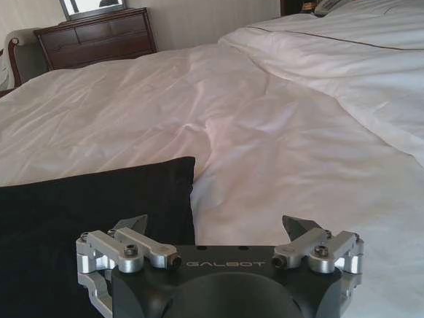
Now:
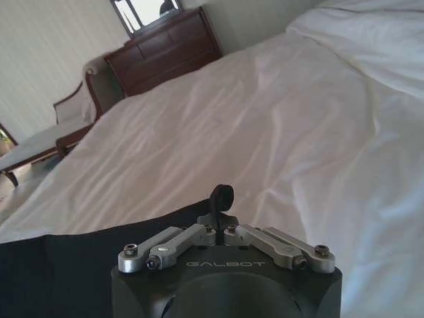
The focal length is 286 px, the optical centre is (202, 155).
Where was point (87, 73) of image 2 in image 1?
[12, 42]
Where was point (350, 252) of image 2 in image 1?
[236, 145]
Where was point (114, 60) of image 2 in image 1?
[45, 36]
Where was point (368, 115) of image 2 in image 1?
[264, 90]
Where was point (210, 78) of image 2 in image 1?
[148, 62]
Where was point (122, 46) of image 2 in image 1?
[57, 25]
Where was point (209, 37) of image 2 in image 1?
[148, 38]
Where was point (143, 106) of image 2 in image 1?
[79, 75]
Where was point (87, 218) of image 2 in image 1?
[19, 142]
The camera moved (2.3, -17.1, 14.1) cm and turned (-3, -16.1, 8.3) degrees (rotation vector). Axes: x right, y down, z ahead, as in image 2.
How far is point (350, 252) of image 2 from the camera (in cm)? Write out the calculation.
Same point in image 1: (236, 145)
Lens distortion: small
Corrected for the turn = (236, 145) rotated by (3, 16.1, -8.3) degrees = (320, 117)
Disparity in y = 117 − 252 = -135 px
Pixels from centre = 117 − 155 = -38 px
Depth = (focal length × move down − pixels from centre × move ahead) ÷ disparity = (286 × (-17.1) − (-38) × 14.1) ÷ (-135) = (-4890.6 − (-535.8)) ÷ (-135) = -4354.8 ÷ (-135) = 32.3 cm
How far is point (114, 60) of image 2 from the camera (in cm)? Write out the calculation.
Same point in image 1: (45, 36)
Lens distortion: small
Corrected for the turn = (45, 36) rotated by (3, 16.1, -8.3) degrees = (121, 49)
Disparity in y = 49 − 60 = -11 px
Pixels from centre = 49 − 155 = -106 px
Depth = (focal length × move down − pixels from centre × move ahead) ÷ disparity = (286 × (-17.1) − (-106) × 14.1) ÷ (-11) = (-4890.6 − (-1494.6)) ÷ (-11) = -3396 ÷ (-11) = 308.7 cm
